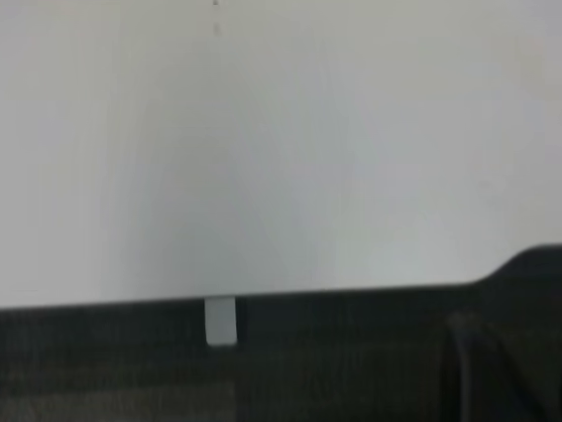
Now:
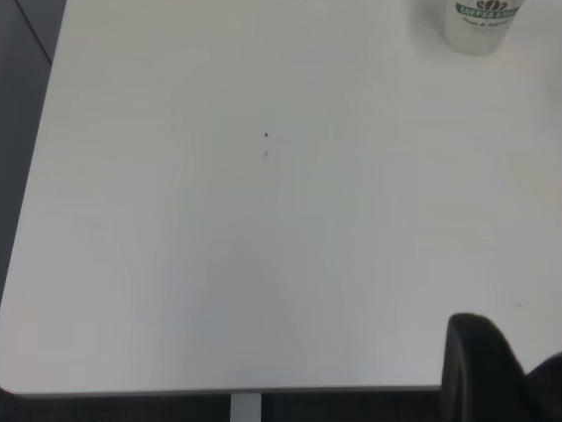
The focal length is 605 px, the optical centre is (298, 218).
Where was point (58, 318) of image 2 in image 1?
[2, 225]
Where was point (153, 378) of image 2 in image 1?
[109, 286]
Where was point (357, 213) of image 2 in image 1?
[320, 102]
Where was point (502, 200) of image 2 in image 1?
[476, 83]
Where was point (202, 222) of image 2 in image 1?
[150, 116]
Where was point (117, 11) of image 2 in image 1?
out of view
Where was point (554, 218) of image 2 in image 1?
[530, 103]
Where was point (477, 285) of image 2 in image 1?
[445, 178]
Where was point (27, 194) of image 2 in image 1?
out of view
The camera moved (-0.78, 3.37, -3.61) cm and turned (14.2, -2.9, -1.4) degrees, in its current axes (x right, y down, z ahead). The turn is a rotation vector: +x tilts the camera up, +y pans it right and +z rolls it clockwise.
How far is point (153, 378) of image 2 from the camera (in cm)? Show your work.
In image 1: (109, 286)
Lens distortion: small
Without the rotation = (109, 286) rotated by (-14.2, 2.9, 1.4) degrees = (128, 439)
Shift in y = 439 - 378 = 61 px
Pixels from centre = 439 - 218 = 221 px
Depth = (focal length * move down - pixels from centre * move ahead) / shift = (605 * 3.37 - 221 * (-3.61)) / 61 = (2038.85 - (-797.81)) / 61 = 2836.66 / 61 = 46.5 cm
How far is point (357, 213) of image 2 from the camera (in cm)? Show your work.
In image 1: (320, 102)
Lens distortion: small
Without the rotation = (320, 102) rotated by (-14.2, 2.9, 1.4) degrees = (351, 254)
Shift in y = 254 - 213 = 41 px
Pixels from centre = 254 - 218 = 36 px
Depth = (focal length * move down - pixels from centre * move ahead) / shift = (605 * 3.37 - 36 * (-3.61)) / 41 = (2038.85 - (-129.96)) / 41 = 2168.81 / 41 = 52.9 cm
